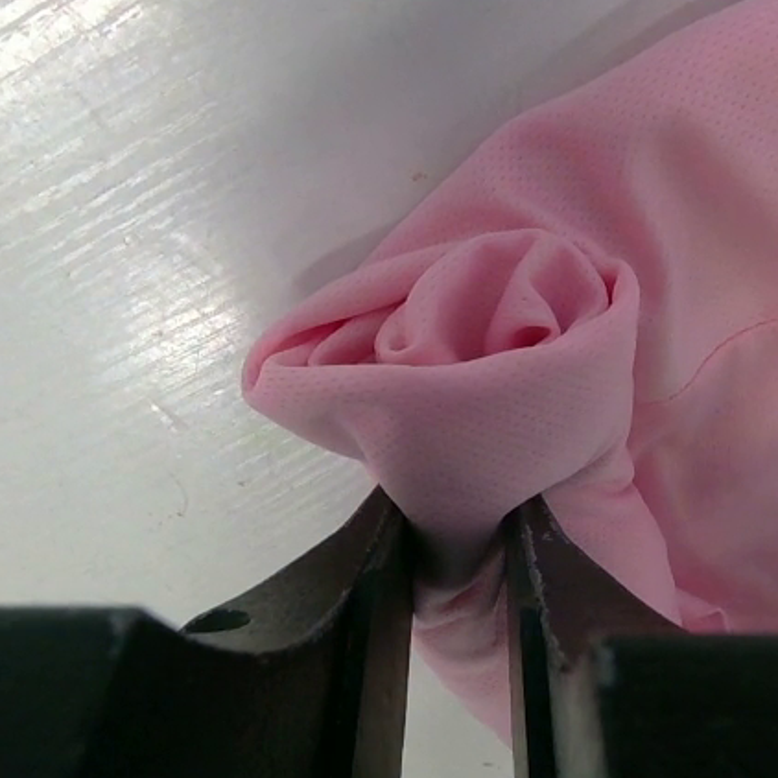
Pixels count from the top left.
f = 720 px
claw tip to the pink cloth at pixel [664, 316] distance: 0.05 m
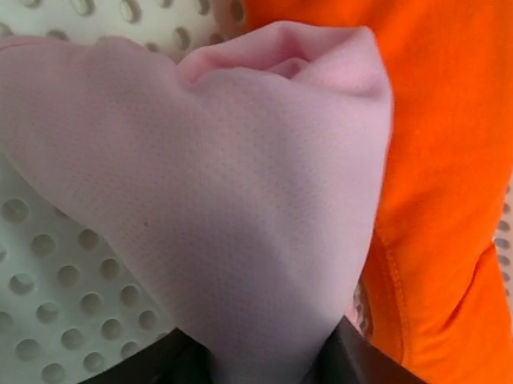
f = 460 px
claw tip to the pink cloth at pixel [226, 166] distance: 0.07 m
